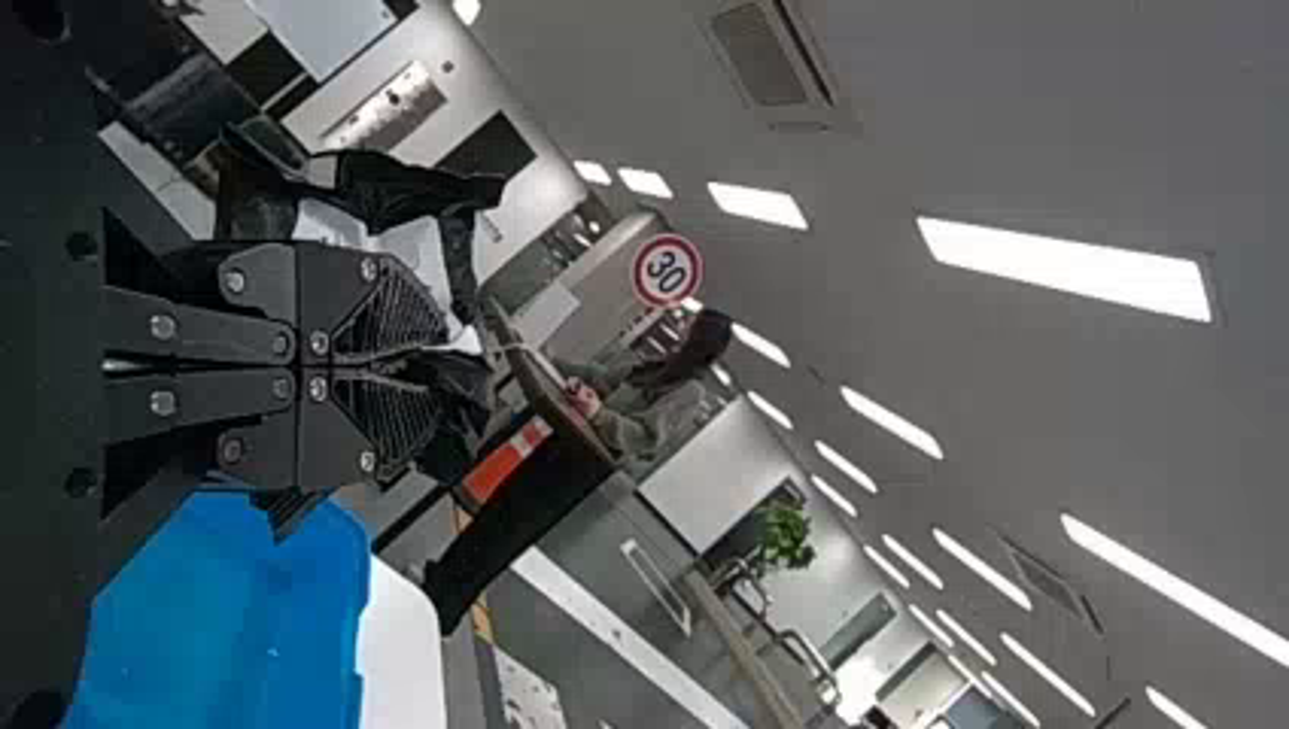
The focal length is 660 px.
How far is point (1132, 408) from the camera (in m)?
2.859
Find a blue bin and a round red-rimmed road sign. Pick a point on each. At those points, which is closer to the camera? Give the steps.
Blue bin: pixel (229, 609), depth: about 54.9 cm
Round red-rimmed road sign: pixel (670, 259), depth: about 414.0 cm
Depths: 54.9 < 414.0
Answer: blue bin
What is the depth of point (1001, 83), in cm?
221.6
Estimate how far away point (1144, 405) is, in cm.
277.8
